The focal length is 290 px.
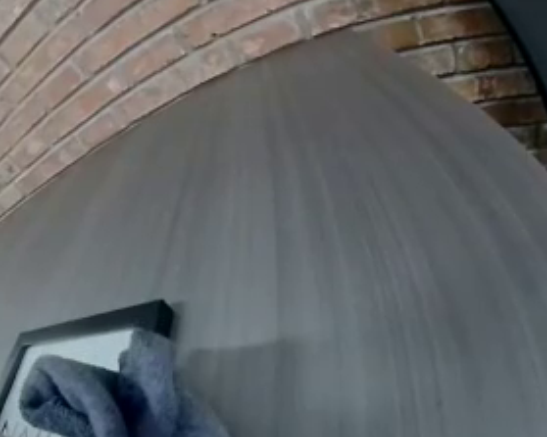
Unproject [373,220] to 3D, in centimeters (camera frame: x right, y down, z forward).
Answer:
(5.3, 0.0, 17.2)

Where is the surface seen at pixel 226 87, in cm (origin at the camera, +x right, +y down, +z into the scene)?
(-6.0, -20.2, 47.0)

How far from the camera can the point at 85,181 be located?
441 mm

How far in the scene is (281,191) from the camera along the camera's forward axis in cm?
21.8

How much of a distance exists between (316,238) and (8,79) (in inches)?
26.24

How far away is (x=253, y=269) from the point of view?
169mm

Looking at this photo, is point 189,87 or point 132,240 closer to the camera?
point 132,240

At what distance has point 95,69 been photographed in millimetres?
485

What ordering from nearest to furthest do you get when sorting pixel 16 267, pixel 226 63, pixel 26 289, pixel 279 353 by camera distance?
pixel 279 353, pixel 26 289, pixel 16 267, pixel 226 63

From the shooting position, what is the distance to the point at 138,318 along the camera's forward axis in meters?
0.152

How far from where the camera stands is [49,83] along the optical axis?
47.6 centimetres

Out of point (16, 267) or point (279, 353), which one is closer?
point (279, 353)

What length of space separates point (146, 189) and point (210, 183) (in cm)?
9.2

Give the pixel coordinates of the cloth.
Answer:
(126, 412)

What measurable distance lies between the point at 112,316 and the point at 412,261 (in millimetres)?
169

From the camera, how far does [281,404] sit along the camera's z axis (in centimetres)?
10.7

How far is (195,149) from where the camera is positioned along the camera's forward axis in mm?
333

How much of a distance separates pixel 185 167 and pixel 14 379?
25.9 centimetres
